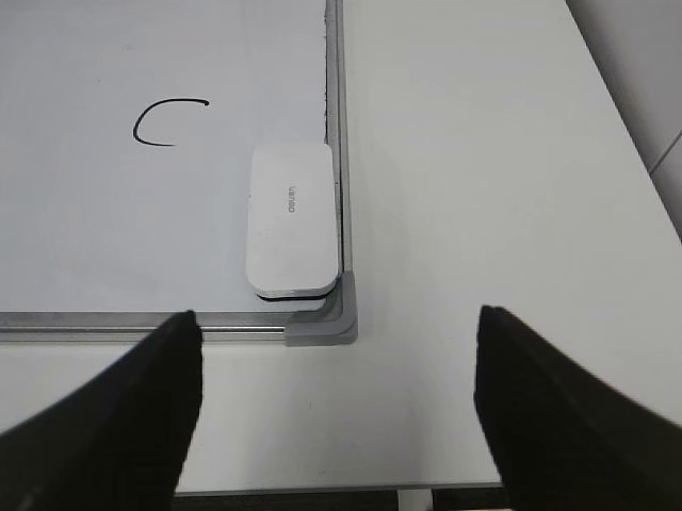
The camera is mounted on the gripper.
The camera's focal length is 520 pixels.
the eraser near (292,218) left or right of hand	Left
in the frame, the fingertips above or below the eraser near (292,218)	Below
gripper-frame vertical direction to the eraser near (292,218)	Down
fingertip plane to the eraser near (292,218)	22.1 centimetres
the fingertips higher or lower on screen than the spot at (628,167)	Lower
